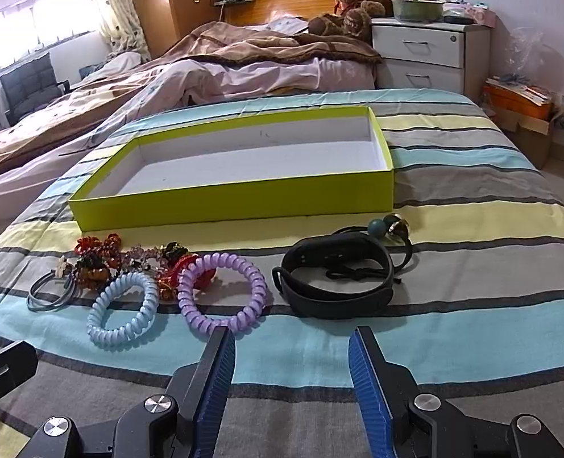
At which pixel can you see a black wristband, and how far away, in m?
[335, 274], 0.203 m

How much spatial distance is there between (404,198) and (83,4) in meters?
3.26

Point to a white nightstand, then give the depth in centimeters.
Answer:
(428, 50), 110.7 centimeters

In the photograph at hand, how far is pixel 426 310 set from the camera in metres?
0.17

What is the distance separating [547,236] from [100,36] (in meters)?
3.28

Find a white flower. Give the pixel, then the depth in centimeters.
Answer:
(50, 291), 23.0 centimeters

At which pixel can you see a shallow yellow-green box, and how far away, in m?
[235, 203], 0.256 m

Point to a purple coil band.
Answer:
[224, 294]

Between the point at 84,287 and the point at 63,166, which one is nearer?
the point at 84,287

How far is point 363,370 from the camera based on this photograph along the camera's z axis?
9.3 centimetres

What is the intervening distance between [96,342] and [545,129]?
61.53 inches

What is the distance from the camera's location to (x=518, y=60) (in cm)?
115.9

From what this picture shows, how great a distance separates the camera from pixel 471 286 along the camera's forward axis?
7.07 inches

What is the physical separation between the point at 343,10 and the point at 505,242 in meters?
1.67

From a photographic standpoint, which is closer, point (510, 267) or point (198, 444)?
point (198, 444)

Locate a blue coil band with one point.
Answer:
(124, 311)

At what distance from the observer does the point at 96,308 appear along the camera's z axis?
19.9cm

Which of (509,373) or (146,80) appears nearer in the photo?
(509,373)

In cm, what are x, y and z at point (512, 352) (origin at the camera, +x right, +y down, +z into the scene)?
(11.5, 6.0, 13.9)

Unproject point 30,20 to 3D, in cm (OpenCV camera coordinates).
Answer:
(-208.2, -177.1, 194.5)

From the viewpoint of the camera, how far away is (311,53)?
1192 millimetres

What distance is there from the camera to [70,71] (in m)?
2.35

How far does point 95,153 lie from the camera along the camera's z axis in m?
0.49
